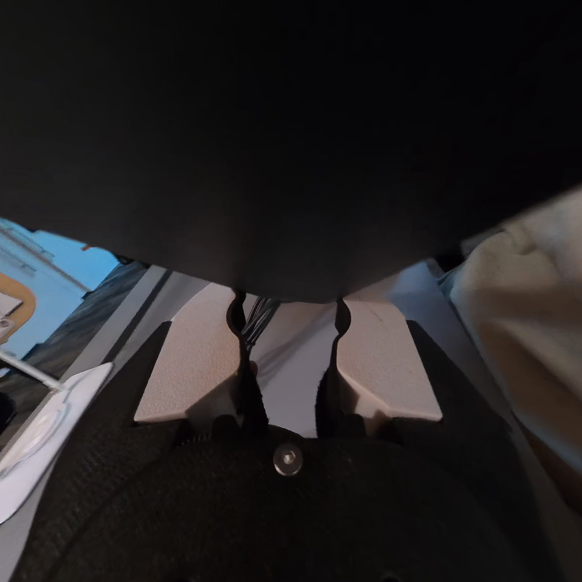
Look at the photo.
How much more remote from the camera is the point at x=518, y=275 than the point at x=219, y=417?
11.2 cm, approximately.
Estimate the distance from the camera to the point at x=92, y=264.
Roughly 455.7 cm.
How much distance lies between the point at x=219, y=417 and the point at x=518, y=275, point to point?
About 21.3 cm, straight-line.
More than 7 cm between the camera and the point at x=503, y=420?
Yes.
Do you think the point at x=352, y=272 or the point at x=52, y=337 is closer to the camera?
The point at x=352, y=272 is closer.
